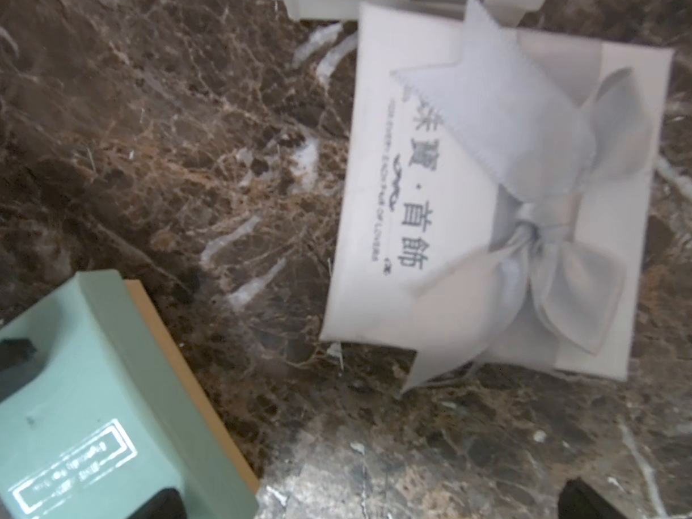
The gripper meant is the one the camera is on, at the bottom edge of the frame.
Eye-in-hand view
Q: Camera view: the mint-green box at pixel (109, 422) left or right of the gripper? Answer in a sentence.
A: The mint-green box at pixel (109, 422) lies to the gripper's left.
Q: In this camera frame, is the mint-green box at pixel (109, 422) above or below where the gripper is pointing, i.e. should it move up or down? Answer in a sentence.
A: In the camera picture, the vertical way to aim at the mint-green box at pixel (109, 422) is up.
